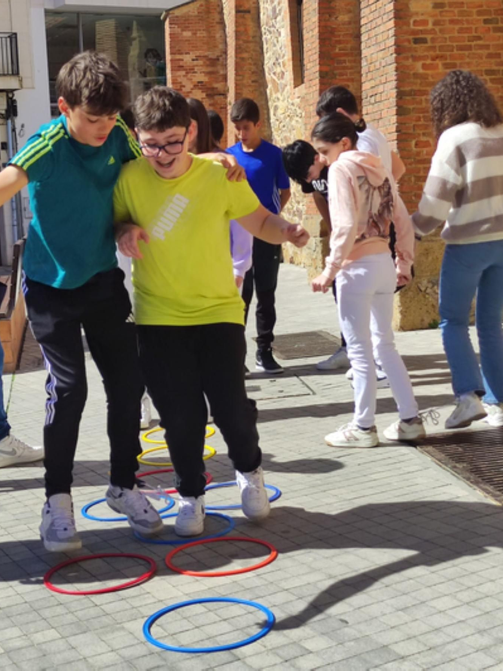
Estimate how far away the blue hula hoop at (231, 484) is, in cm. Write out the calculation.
Endpoints: (207, 490), (277, 486)
Actual span ≈ 35.2 cm
Span in the image = sqrt((277 - 207)^2 + (490 - 486)^2) = 70 px
Focal length ≈ 1040 px
Distance from the camera = focal length * actual span / span in the image = 1040 * 35.2 / 70 = 523.0 cm
